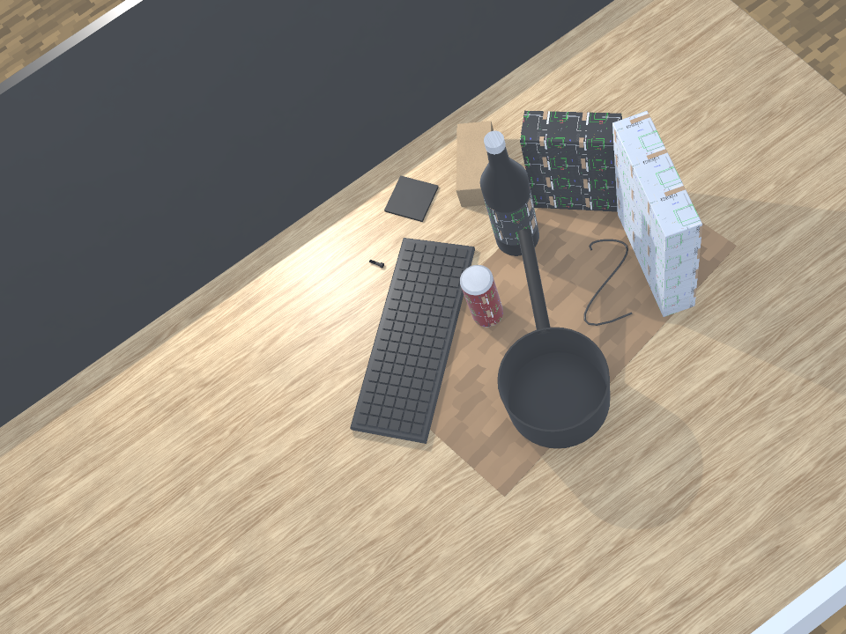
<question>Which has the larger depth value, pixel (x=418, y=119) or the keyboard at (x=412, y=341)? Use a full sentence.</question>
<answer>Between pixel (x=418, y=119) and the keyboard at (x=412, y=341), the greater distance from the camera belongs to pixel (x=418, y=119).</answer>
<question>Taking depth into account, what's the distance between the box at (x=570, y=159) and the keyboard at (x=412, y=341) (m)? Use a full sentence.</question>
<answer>The box at (x=570, y=159) and the keyboard at (x=412, y=341) sit about 0.39 metres from each other.</answer>
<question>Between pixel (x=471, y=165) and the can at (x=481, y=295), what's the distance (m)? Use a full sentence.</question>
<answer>The estimated distance from the can at (x=481, y=295) to pixel (x=471, y=165) is 0.30 metres.</answer>
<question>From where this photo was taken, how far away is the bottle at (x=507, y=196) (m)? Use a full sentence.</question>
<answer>In camera coordinates, the bottle at (x=507, y=196) has a depth of 1.59 metres.</answer>
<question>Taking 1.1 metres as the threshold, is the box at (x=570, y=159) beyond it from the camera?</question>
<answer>Yes</answer>
